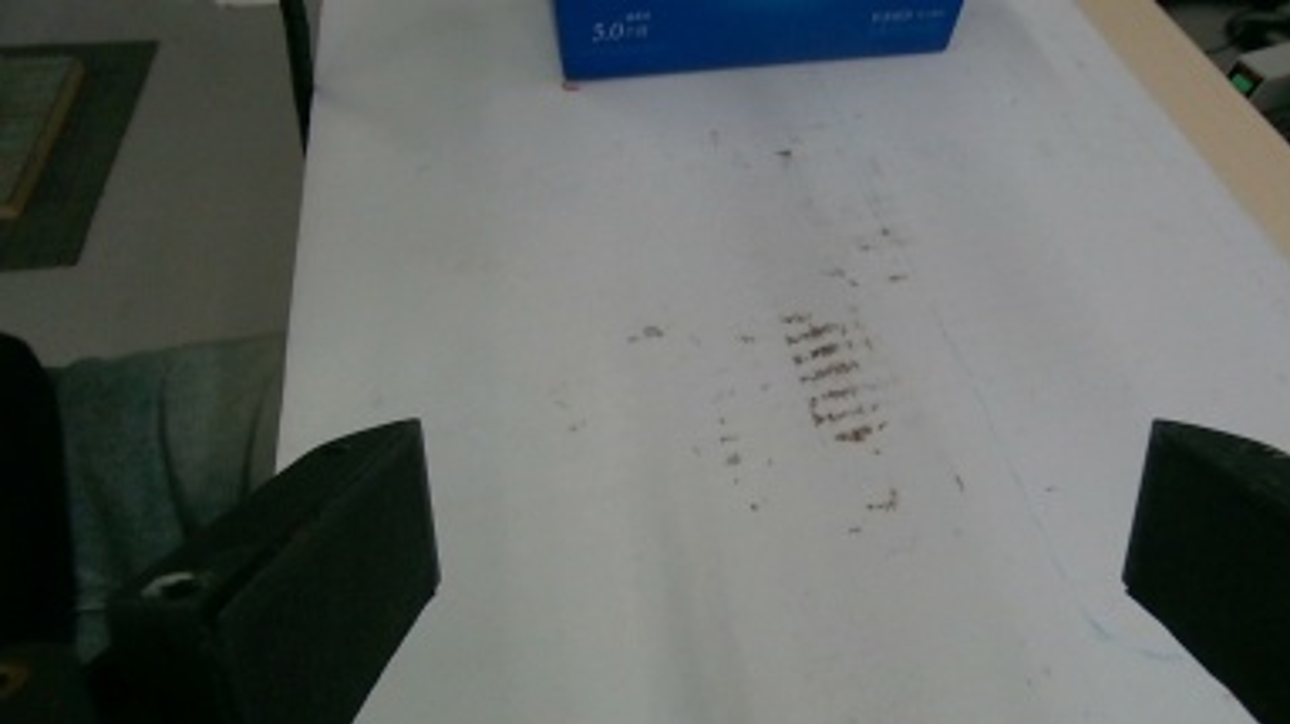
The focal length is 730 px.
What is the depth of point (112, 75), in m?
1.391
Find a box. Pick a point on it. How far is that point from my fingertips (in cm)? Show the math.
Where the fingertips would meet: pixel (771, 446), depth ≈ 11.2 cm
Box: pixel (628, 38), depth ≈ 41.8 cm
Ahead = object depth - fingertip depth = 41.8 - 11.2 = 30.6 cm
Right of the fingertips ≈ -5.7 cm
Down from the fingertips ≈ -21.6 cm
Straight-line distance = √(ahead² + right² + down²) = √(30.6² + (-5.7)² + (-21.6)²) = 37.9 cm
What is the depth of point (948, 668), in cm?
26.9
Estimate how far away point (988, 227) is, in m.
0.390
